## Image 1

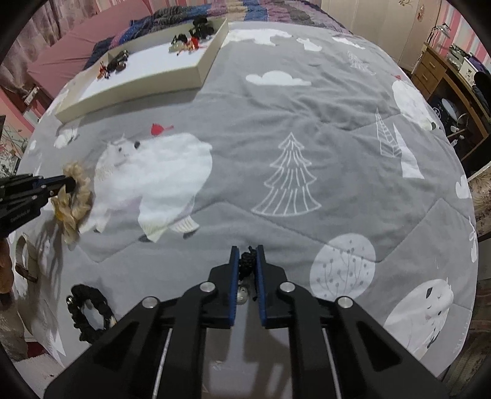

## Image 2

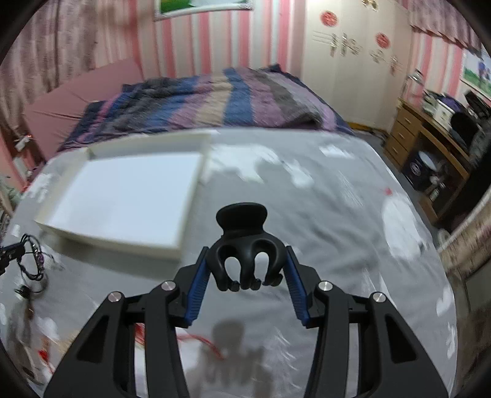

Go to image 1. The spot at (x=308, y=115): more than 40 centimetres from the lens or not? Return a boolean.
false
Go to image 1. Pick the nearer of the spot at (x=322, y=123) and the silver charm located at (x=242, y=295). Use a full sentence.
In the comparison between the spot at (x=322, y=123) and the silver charm located at (x=242, y=295), the closer to the camera is the silver charm located at (x=242, y=295).
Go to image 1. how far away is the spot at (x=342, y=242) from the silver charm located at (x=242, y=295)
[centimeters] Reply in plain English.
Straight-line distance, the silver charm located at (x=242, y=295) to the spot at (x=342, y=242): 8.6 centimetres.
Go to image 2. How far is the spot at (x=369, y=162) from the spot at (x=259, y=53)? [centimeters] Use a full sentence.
The segment joining the spot at (x=369, y=162) and the spot at (x=259, y=53) has a length of 255.9 centimetres.
